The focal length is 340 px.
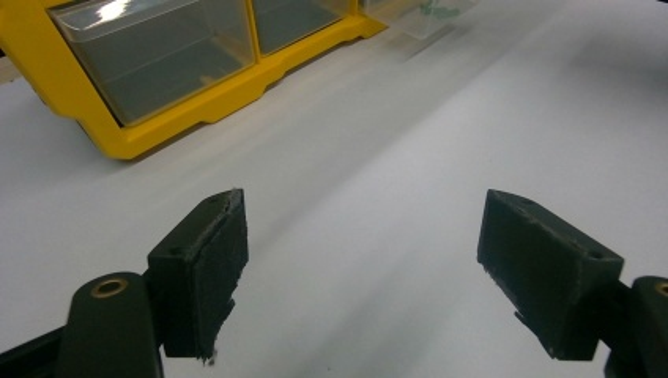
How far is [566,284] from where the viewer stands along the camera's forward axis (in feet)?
0.23

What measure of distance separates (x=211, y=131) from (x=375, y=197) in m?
0.14

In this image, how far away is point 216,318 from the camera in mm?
78

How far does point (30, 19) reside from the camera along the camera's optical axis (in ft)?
0.55

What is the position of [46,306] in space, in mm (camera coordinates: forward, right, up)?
(189, -160, -65)

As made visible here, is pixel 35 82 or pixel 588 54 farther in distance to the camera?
pixel 588 54

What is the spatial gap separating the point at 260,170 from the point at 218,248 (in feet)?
0.57

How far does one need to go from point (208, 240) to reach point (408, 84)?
28.0 centimetres

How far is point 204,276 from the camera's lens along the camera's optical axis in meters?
0.07

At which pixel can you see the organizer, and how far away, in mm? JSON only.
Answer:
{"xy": [158, 118], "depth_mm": 246}

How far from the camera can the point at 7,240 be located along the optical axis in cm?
21.3

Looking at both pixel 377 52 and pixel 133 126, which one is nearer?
pixel 133 126

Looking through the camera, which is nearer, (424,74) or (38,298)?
(38,298)

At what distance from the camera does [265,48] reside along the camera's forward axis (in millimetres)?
289

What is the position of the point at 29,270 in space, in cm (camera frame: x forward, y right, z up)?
(20.2, -18.1, -4.8)

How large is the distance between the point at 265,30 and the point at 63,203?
196 millimetres

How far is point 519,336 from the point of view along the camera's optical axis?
183 millimetres

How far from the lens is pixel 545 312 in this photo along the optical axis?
0.07 meters
